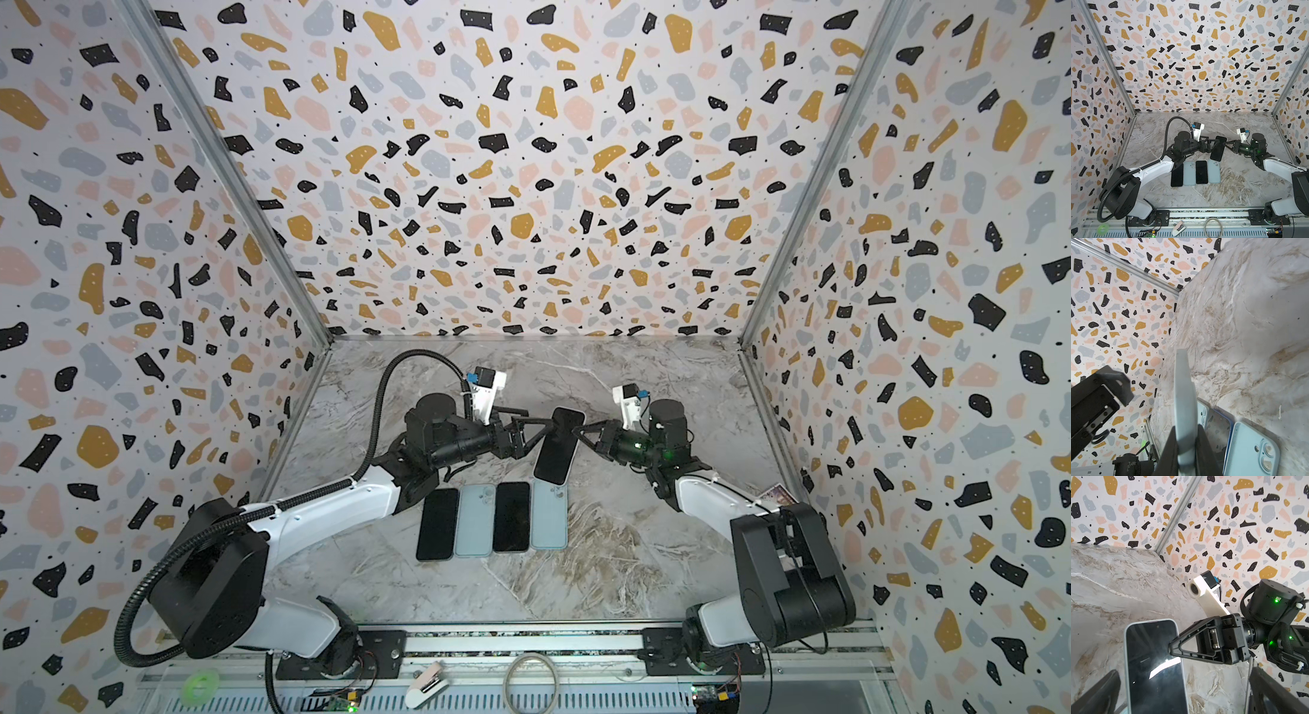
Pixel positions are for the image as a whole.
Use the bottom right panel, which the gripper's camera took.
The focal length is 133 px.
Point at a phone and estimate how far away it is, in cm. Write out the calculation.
Location: (1155, 661)
Edge pixels: (1125, 670), (1183, 665)
Size in the image = √((1183 - 1125)² + (670 - 665)²) = 58 px
Real size ≈ 7.5 cm
Depth = focal length · real size / size in the image = 133 · 7.5 / 58 = 17.2 cm
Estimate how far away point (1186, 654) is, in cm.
18.8
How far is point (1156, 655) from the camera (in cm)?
17.3
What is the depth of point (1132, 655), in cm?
15.7
